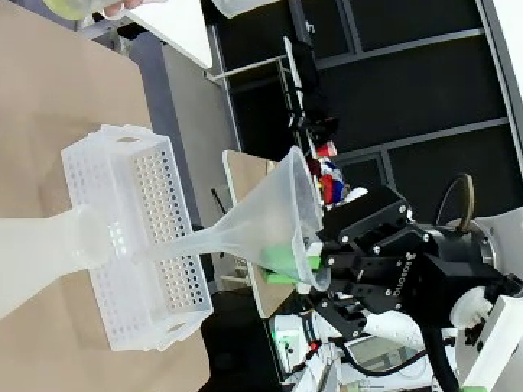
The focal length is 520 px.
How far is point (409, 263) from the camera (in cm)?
39.4
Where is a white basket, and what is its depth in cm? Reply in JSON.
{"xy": [136, 313], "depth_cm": 62.4}
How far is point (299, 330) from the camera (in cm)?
191.5
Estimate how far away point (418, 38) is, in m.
4.272
